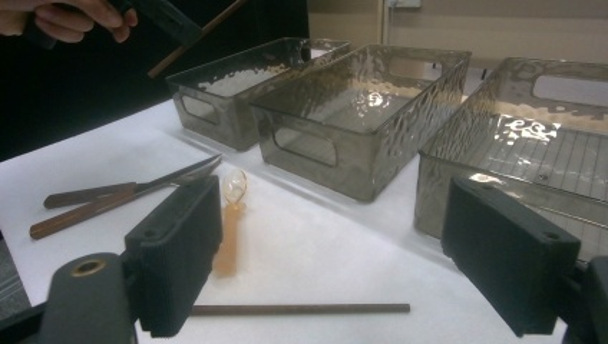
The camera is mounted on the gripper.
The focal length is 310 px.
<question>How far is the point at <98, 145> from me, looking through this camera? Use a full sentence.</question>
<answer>The camera is separated from the point at <98, 145> by 466 mm.</answer>
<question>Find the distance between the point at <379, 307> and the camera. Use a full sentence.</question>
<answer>The camera sees the point at <379, 307> at a depth of 211 mm.</answer>
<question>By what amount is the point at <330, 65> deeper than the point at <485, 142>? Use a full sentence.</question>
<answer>The point at <330, 65> sits deeper in the scene than the point at <485, 142>, by 70 mm.</answer>
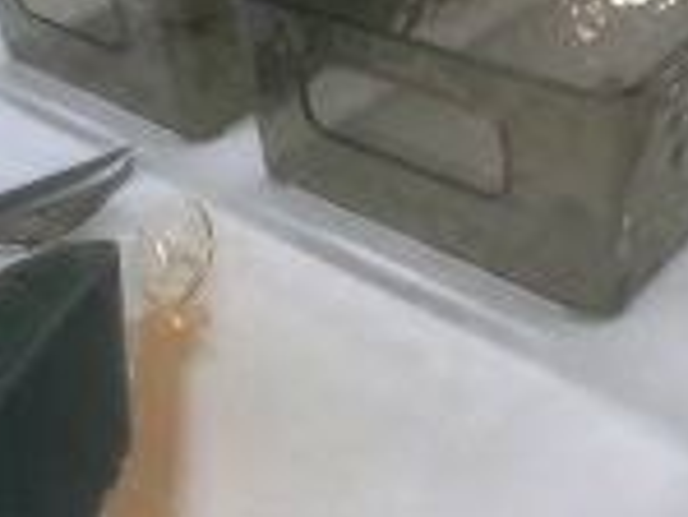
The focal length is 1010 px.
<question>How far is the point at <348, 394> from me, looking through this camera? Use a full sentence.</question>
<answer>The camera is separated from the point at <348, 394> by 285 mm.</answer>
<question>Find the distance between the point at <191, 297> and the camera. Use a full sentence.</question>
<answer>The camera sees the point at <191, 297> at a depth of 328 mm.</answer>
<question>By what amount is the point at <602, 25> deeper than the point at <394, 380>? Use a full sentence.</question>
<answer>The point at <602, 25> sits deeper in the scene than the point at <394, 380>, by 161 mm.</answer>
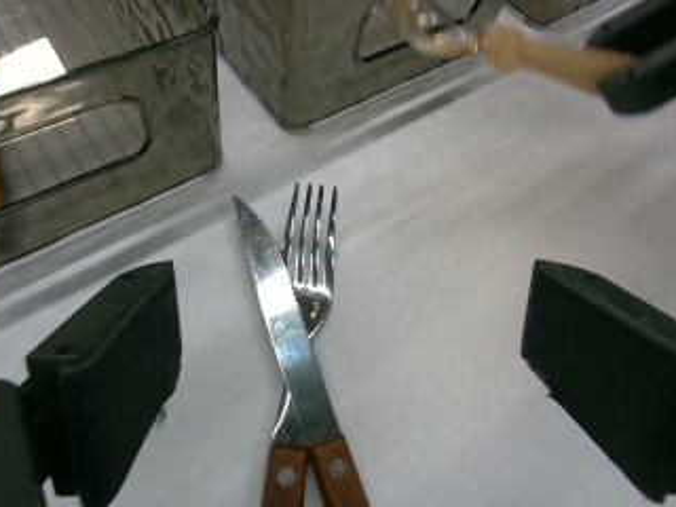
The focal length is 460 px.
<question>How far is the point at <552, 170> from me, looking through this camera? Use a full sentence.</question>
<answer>The camera is separated from the point at <552, 170> by 249 mm.</answer>
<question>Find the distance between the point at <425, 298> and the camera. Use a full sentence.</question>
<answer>The camera sees the point at <425, 298> at a depth of 201 mm.</answer>
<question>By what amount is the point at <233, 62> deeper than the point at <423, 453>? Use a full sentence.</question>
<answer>The point at <233, 62> sits deeper in the scene than the point at <423, 453>, by 74 mm.</answer>
